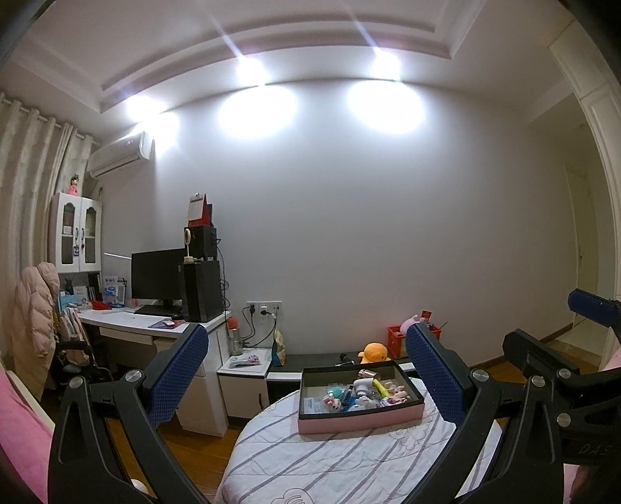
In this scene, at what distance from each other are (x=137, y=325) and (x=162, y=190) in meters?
1.097

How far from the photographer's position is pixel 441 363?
7.4 centimetres

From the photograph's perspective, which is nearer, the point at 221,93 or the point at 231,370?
the point at 231,370

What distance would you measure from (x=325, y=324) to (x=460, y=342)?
1.131m

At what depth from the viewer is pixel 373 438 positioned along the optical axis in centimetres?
37.0

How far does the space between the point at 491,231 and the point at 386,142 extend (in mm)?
1132

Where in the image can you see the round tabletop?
[330, 469]

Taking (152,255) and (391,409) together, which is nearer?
(391,409)

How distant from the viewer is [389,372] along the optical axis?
618 mm

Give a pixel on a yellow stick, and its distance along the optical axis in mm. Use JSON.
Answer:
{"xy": [379, 386], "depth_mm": 526}

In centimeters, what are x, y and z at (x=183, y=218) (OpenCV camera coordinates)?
(-92.6, -28.2, 165.2)

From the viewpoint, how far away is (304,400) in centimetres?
49.9

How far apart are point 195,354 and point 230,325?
1502 millimetres

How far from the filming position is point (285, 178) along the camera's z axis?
1610 mm

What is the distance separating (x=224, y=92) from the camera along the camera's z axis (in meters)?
1.642

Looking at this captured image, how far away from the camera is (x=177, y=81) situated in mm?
1332

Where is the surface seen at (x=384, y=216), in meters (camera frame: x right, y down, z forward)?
(0.549, -0.270, 1.573)

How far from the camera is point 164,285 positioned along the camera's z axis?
1468 millimetres

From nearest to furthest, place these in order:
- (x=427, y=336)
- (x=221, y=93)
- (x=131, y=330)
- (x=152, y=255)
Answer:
(x=427, y=336)
(x=131, y=330)
(x=152, y=255)
(x=221, y=93)
